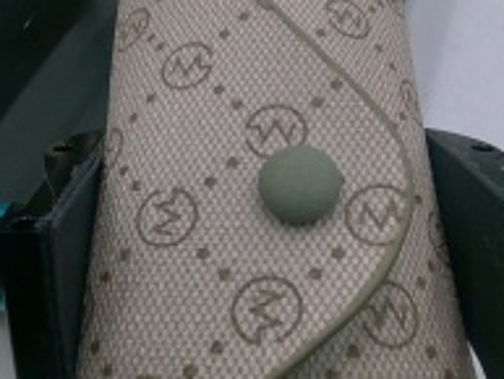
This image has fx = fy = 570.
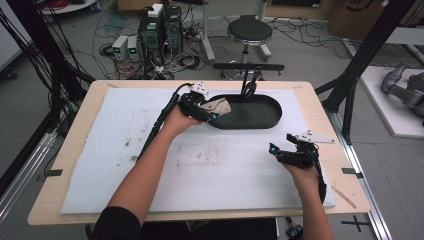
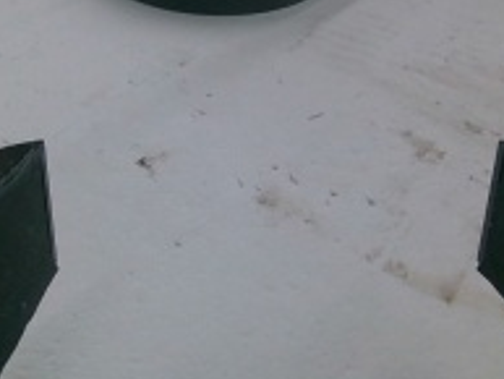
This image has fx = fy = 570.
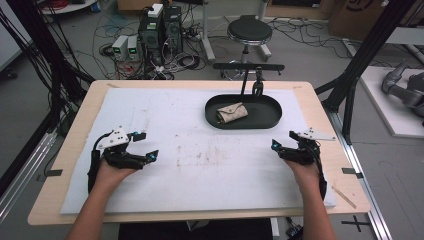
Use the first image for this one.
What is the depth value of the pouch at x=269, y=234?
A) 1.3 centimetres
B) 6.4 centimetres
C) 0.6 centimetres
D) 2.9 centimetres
B
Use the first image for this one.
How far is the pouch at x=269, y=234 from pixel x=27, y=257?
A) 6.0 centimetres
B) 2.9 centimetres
B
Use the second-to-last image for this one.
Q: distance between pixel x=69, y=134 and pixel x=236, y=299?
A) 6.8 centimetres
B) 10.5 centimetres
B
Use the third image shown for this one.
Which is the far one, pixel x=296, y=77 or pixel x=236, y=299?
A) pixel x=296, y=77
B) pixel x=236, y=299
A
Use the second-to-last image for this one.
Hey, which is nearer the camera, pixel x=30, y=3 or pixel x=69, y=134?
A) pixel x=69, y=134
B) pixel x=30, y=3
A
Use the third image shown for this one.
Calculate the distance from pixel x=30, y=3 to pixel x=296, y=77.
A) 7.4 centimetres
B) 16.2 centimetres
B
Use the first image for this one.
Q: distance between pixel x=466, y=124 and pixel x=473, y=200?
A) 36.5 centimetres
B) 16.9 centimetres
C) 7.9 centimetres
B
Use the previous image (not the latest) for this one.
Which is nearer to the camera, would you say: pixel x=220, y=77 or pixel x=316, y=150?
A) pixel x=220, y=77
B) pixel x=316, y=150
B
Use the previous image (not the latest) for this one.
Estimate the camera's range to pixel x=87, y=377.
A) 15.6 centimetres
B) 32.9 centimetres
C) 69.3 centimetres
A
